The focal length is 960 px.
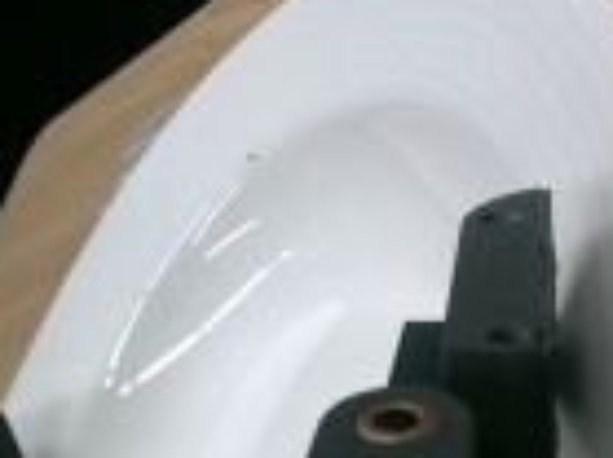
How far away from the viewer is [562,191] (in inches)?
4.21

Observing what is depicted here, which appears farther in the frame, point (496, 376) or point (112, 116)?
point (112, 116)

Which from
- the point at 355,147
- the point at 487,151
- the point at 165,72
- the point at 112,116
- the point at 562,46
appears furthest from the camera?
the point at 112,116

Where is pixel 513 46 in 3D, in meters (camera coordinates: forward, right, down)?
(0.135, 0.030, -0.026)

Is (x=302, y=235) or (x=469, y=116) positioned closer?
(x=469, y=116)

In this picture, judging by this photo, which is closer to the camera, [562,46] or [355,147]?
[562,46]

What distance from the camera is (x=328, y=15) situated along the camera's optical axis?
0.193 metres

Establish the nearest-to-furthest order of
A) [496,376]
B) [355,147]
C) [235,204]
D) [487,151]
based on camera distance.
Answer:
1. [496,376]
2. [487,151]
3. [355,147]
4. [235,204]

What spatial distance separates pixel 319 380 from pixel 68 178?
0.298 metres

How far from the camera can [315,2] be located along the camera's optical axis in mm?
197

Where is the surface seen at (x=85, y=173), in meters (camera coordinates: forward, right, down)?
(0.451, -0.092, -0.024)

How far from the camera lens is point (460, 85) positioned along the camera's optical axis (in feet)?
0.519

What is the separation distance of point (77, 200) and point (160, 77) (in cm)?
6.7

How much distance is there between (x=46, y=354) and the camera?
0.245 m

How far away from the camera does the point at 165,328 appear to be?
22.8cm

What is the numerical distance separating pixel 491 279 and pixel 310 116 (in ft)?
0.385

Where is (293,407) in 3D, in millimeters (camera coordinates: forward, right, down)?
(202, -2, 36)

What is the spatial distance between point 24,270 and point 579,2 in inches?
15.24

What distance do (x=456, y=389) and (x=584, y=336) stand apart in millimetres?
24

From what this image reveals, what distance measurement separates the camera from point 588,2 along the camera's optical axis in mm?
109

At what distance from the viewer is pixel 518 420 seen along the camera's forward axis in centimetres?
7.3

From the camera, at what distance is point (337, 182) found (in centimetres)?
19.7

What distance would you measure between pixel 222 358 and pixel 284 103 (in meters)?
0.059
